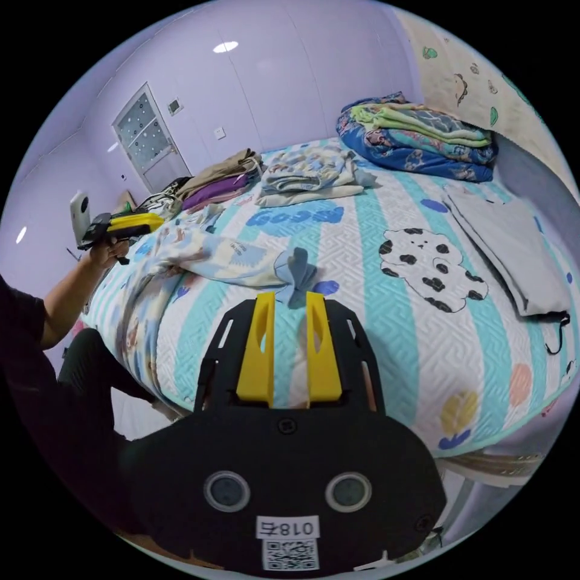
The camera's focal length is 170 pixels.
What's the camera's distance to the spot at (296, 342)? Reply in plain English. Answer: The camera is 19.4 cm from the spot at (296, 342).
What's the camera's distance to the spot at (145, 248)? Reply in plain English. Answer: The camera is 58.9 cm from the spot at (145, 248).
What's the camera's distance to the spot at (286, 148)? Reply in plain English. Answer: The camera is 101.4 cm from the spot at (286, 148).
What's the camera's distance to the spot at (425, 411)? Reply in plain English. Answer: The camera is 11.3 cm from the spot at (425, 411).
